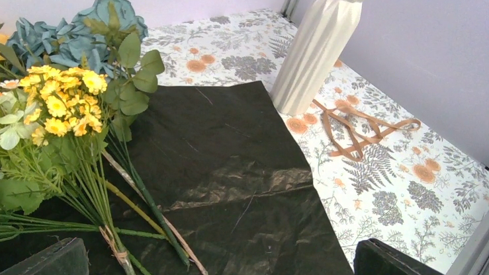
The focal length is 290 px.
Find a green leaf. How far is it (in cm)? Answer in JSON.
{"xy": [130, 47], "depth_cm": 40.5}
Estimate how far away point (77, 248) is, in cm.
8.9
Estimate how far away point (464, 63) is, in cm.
60.4
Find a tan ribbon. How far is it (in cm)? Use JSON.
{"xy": [344, 151], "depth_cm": 52.1}
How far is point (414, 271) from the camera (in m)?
0.069
